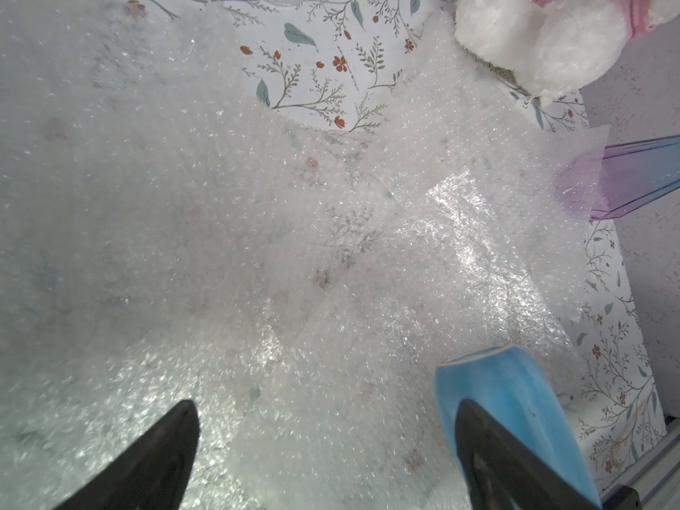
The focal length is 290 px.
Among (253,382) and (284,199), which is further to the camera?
(284,199)

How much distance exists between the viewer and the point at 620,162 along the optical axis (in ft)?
1.170

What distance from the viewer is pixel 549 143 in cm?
41.7

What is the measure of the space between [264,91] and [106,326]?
0.196 meters

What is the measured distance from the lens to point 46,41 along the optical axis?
173 mm

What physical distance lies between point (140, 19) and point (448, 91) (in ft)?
0.999

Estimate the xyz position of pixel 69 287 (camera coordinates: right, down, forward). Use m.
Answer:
(-0.157, 0.018, 0.160)

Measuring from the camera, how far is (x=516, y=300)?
1.086 feet

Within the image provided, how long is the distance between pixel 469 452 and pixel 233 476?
6.35 inches

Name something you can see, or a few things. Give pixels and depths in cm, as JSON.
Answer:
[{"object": "wrap", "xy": [208, 221], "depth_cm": 19.9}]

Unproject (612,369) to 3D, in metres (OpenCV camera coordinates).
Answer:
(0.379, 0.150, 0.411)

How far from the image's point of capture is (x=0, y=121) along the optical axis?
157 millimetres

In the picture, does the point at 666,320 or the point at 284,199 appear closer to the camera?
the point at 284,199

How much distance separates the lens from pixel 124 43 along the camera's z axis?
193 millimetres

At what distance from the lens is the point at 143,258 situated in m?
0.178

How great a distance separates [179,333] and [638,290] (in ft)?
2.293

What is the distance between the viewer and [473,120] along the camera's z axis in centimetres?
35.0

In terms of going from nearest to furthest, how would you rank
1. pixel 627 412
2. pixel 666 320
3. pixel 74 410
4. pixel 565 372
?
pixel 74 410
pixel 565 372
pixel 627 412
pixel 666 320
